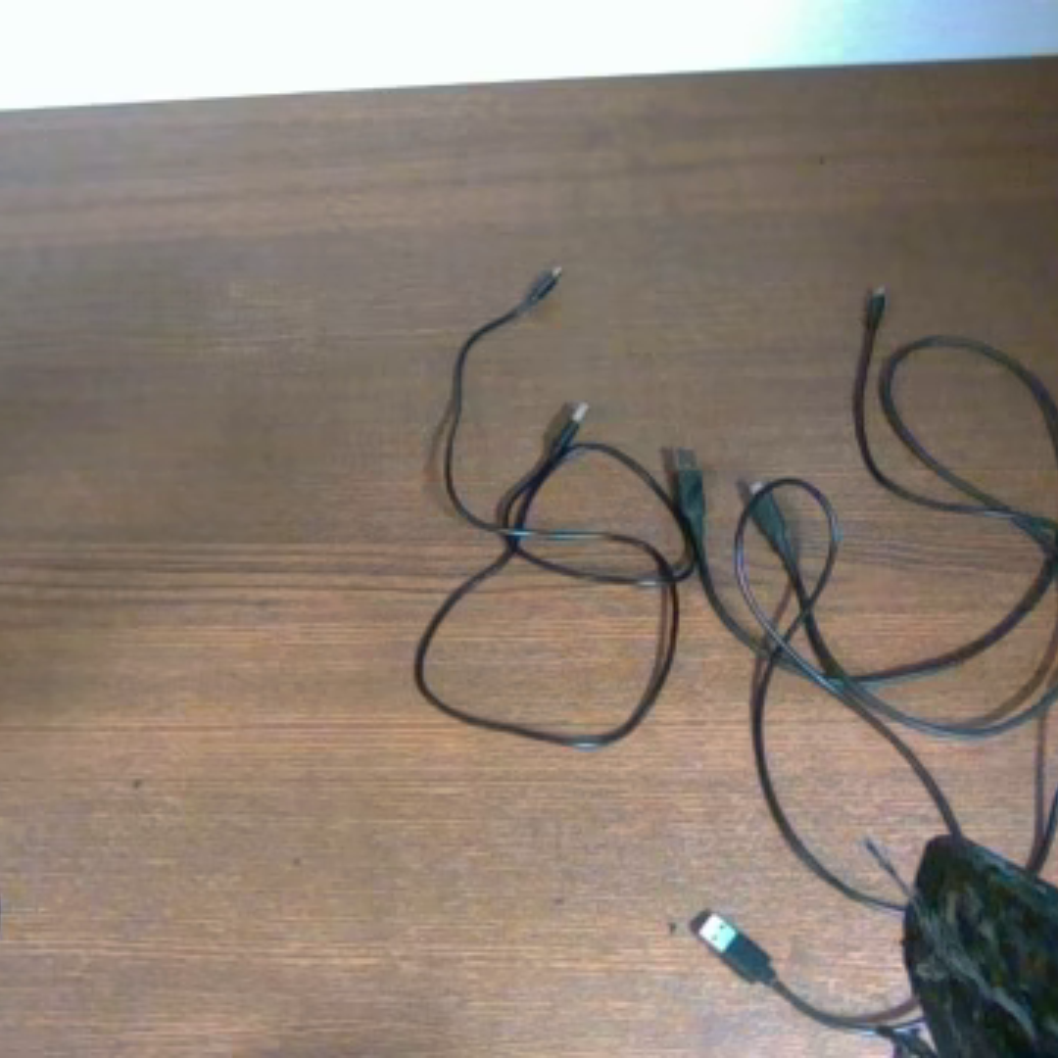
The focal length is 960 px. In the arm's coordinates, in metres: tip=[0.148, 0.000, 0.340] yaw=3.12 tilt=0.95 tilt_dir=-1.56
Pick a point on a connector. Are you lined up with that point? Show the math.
Connector: pixel (712, 927)
Spot straight below the gripper: (498, 1027)
Error right in the image ~ 0.094 m
Error up in the image ~ 0.040 m
Image right, in the arm's axes = (cos(yaw), sin(yaw)) = (cos(3.12), sin(3.12)) = (-1.000, 0.022)
Image up, in the arm's axes = (-sin(yaw), cos(yaw)) = (-0.022, -1.000)
Move = error right * image right + error up * image up = 0.094 * (-1.000, 0.022) + 0.040 * (-0.022, -1.000) = (-0.095, -0.038) m
Goal = tip + move = (0.148, 0.000) + (-0.095, -0.038) = (0.053, -0.038) m
Length of the move = sqrt((-0.095)**2 + (-0.038)**2) = 0.102 m
Lined up (within 0.02 m)? 0.102 >= 0.02, so no
